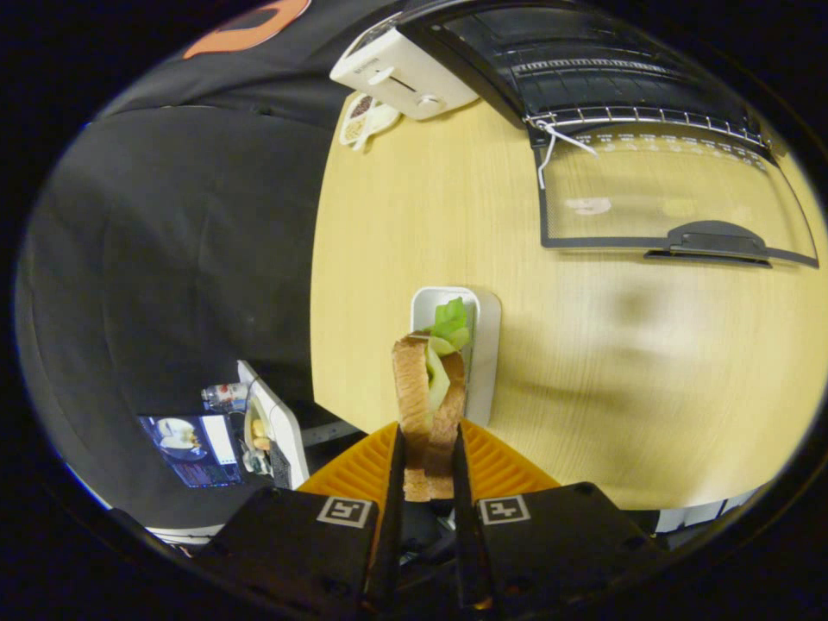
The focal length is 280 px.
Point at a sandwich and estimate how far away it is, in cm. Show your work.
Pixel: (423, 386)
Endpoints: (398, 399), (465, 399)
Apparent span = 465 - 398 = 67 px
Actual span ≈ 3.2 cm
Distance from the camera = focal length * actual span / apparent span = 280 * 3.2 / 67 = 13.4 cm
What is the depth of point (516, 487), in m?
0.08
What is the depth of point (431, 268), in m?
0.30
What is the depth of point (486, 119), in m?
0.24
